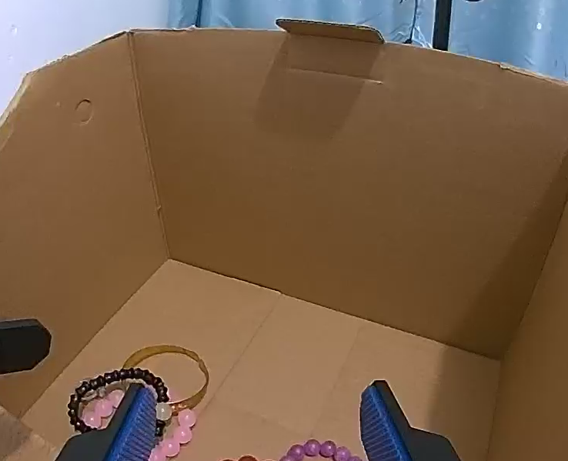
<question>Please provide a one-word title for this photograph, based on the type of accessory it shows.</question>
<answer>Bracelets</answer>
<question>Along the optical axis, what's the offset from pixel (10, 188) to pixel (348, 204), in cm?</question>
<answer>It's 6.5cm deeper.</answer>
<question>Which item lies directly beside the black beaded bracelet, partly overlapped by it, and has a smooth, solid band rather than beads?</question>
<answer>The gold-coloured bangle</answer>
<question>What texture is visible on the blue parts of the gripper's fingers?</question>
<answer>The blue parts of the gripper's fingers have a ribbed texture of fine parallel ridges.</answer>
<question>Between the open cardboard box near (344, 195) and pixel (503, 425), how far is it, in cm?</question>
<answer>Around 18.0cm.</answer>
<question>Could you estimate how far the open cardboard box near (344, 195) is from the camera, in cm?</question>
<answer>31.3cm or so.</answer>
